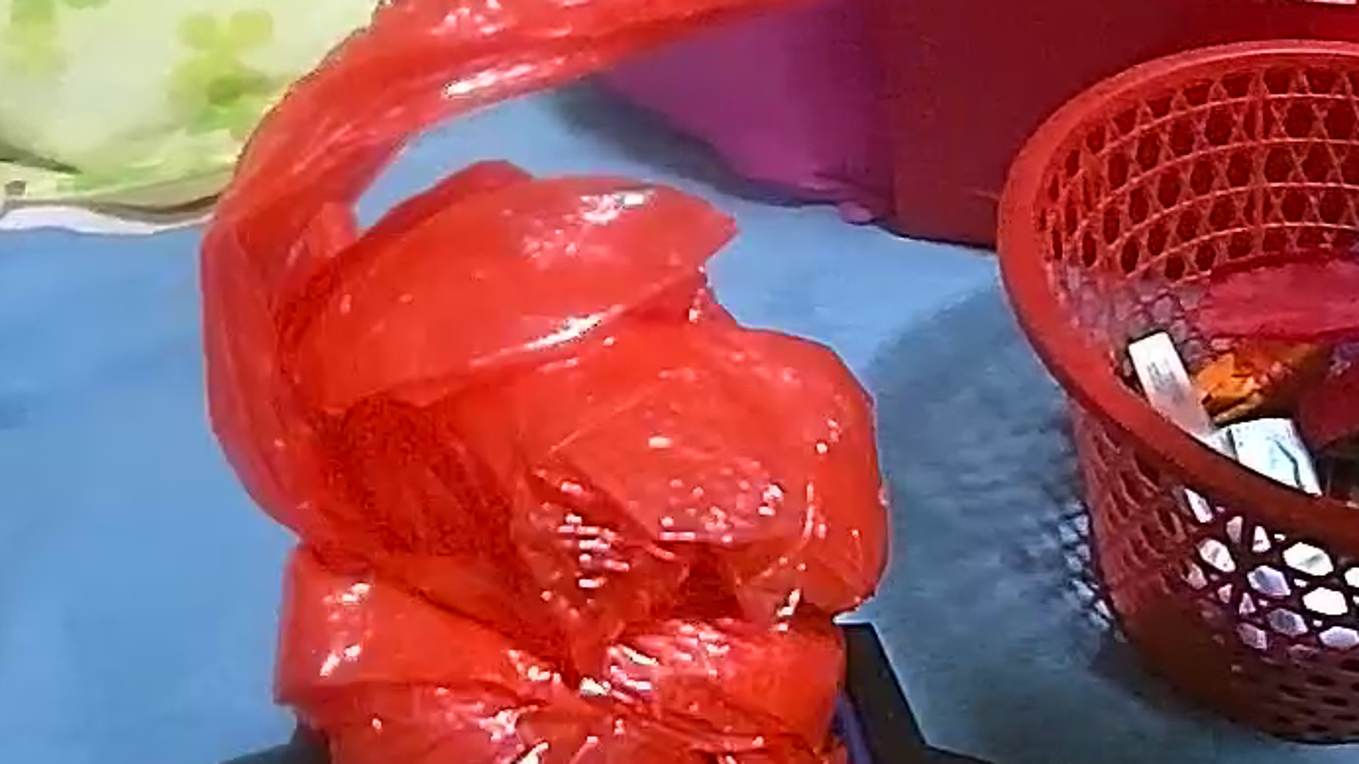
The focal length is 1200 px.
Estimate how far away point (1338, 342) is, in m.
0.301
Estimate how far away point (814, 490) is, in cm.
9.7
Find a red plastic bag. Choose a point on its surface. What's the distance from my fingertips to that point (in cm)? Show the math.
Where the fingertips would meet: at (586, 655), depth ≈ 13.1 cm
Red plastic bag: at (590, 521), depth ≈ 8.3 cm
Forward = object depth − fingertip depth = 8.3 − 13.1 = -4.8 cm
Right of the fingertips ≈ 0.0 cm
Down from the fingertips ≈ -2.2 cm
Distance = √(forward² + right² + down²) = √((-4.8)² + 0.0² + (-2.2)²) = 5.3 cm
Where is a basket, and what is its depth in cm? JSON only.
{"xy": [1308, 617], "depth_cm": 25.7}
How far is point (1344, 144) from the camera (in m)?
0.369
